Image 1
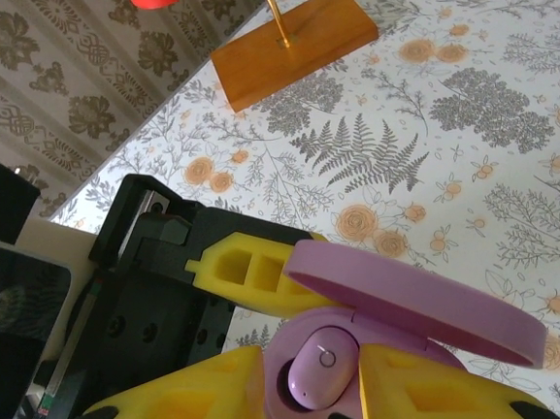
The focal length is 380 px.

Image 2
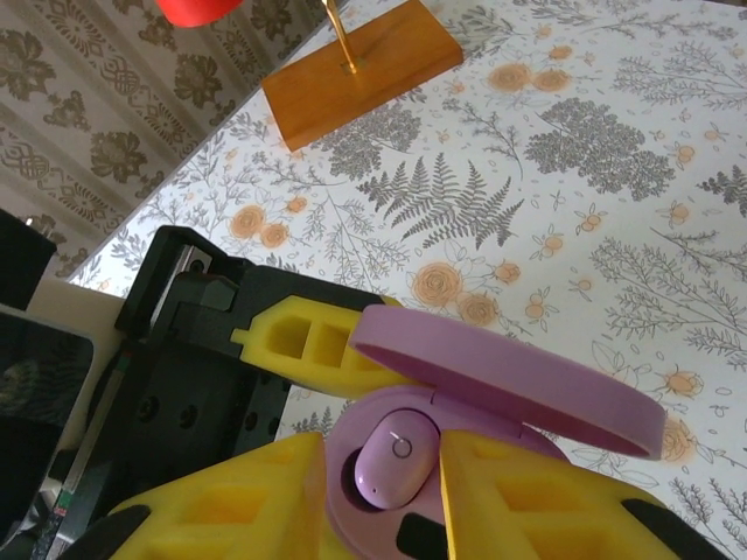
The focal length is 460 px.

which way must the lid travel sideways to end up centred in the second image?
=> left
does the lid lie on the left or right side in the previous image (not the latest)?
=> right
